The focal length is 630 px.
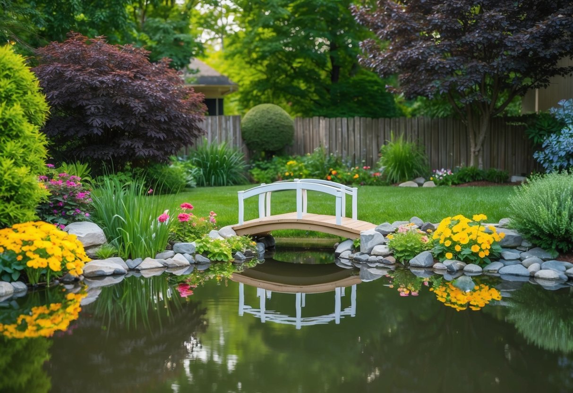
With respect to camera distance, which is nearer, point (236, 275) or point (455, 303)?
point (455, 303)

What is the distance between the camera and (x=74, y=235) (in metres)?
7.94

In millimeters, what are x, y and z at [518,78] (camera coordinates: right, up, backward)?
(5041, 2562, -13703)

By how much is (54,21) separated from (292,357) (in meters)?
13.6

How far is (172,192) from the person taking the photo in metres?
13.8

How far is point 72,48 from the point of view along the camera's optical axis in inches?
480

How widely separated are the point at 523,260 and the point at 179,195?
24.5 ft

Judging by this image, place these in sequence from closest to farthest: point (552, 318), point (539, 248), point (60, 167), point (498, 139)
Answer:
point (552, 318) → point (539, 248) → point (60, 167) → point (498, 139)

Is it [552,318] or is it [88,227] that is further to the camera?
[88,227]

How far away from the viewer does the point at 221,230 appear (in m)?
9.71

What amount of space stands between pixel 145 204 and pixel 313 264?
8.32ft

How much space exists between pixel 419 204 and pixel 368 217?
1.10m

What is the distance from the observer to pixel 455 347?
535 cm

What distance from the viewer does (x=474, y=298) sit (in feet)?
22.7

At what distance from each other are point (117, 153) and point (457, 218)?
7.20 m

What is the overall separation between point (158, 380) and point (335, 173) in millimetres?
11207

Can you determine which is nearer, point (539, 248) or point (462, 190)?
point (539, 248)

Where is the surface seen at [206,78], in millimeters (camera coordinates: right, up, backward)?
(-3397, 4986, -26672)

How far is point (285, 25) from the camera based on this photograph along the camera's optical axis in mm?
22109

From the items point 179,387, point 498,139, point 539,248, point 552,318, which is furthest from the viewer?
point 498,139

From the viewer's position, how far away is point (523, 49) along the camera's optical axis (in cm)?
1259

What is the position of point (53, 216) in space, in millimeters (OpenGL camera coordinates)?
(-3155, -265, -8523)

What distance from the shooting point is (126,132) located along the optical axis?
13.1 meters
